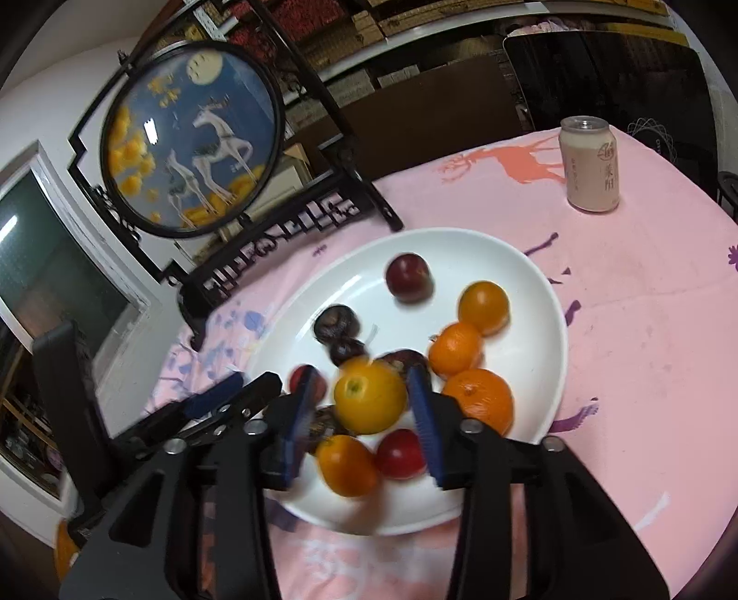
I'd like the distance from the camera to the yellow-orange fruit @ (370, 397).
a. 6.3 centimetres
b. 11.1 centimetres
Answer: b
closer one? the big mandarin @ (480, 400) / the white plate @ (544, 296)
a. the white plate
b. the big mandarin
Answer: b
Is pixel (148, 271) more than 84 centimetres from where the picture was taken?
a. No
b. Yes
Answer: a
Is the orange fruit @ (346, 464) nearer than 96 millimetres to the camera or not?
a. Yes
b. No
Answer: b
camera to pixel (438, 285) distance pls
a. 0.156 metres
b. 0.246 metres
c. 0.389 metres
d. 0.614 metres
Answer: b
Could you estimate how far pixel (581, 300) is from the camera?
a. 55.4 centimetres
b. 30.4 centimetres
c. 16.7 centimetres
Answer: c
